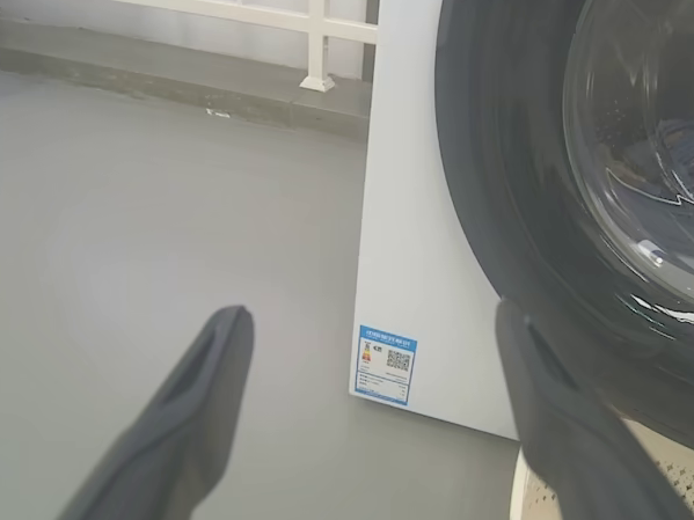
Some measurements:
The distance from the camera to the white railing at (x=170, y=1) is 120.6 cm.
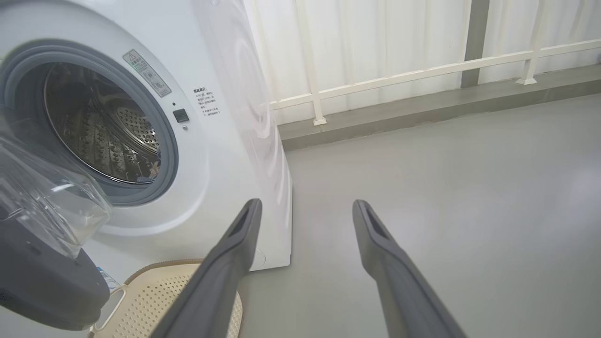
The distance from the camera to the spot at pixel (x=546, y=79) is 106.0 cm.
